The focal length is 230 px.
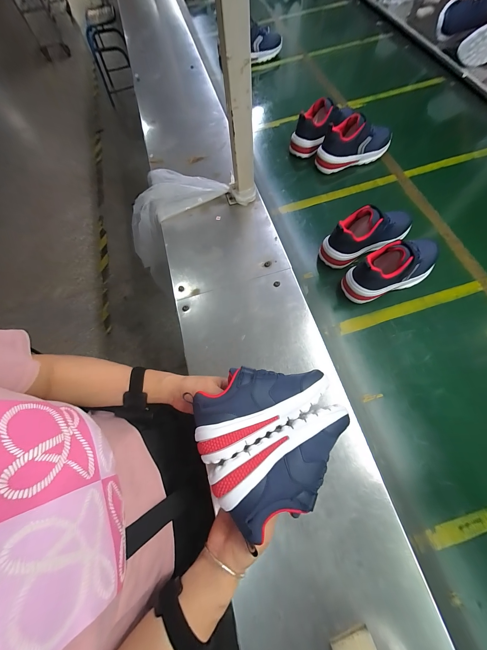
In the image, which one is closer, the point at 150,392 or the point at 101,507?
the point at 101,507

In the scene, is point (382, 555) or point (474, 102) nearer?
point (382, 555)

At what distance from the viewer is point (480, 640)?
315 mm

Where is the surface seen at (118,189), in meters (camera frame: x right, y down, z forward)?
(-0.842, -0.912, 1.565)

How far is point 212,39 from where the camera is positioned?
983 millimetres

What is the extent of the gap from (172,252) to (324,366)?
1.427 feet

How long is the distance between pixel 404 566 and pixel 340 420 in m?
0.215

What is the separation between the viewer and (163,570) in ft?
1.051

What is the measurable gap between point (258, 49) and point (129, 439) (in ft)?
4.356

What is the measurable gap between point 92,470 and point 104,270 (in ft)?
4.673

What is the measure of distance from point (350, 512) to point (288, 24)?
1941 millimetres

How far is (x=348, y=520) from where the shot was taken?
0.346 meters

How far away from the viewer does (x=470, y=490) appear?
37.1cm

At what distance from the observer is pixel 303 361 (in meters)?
0.437

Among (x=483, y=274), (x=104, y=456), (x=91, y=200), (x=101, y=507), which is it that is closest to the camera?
(x=101, y=507)

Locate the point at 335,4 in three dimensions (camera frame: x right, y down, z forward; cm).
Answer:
(43.7, -151.7, 109.8)

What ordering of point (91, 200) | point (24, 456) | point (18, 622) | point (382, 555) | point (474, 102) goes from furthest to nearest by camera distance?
point (91, 200), point (474, 102), point (382, 555), point (24, 456), point (18, 622)

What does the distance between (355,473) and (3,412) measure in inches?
17.86

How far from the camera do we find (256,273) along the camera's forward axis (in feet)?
1.698

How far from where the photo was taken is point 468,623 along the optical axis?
320 millimetres

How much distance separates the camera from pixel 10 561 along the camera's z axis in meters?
0.173

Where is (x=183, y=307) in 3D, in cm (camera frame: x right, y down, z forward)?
(-13.0, -3.8, 50.1)

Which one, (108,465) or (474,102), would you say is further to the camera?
(474,102)
